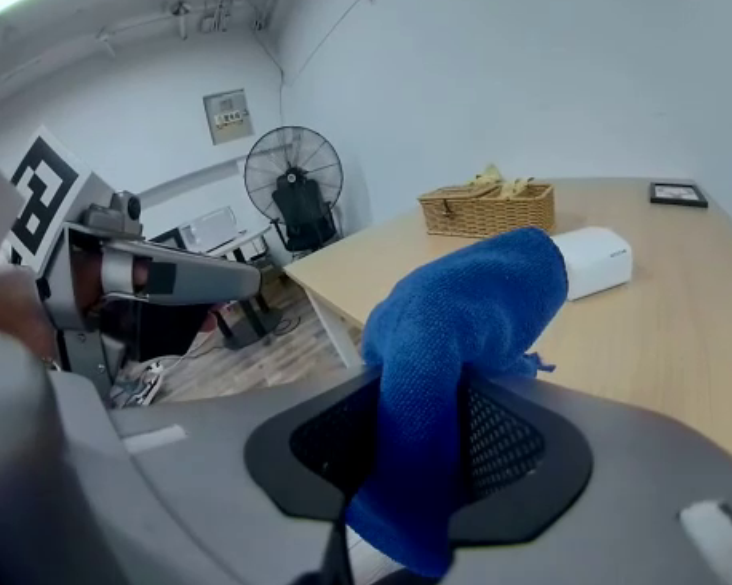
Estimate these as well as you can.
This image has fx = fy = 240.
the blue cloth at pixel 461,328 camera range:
0.091 m
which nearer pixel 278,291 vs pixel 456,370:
pixel 456,370
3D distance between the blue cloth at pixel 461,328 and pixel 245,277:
0.146 m
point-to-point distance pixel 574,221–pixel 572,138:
0.571 m
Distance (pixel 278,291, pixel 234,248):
1.111 m
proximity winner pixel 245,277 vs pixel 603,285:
pixel 245,277
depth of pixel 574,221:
0.383 m
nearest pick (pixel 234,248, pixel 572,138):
pixel 572,138
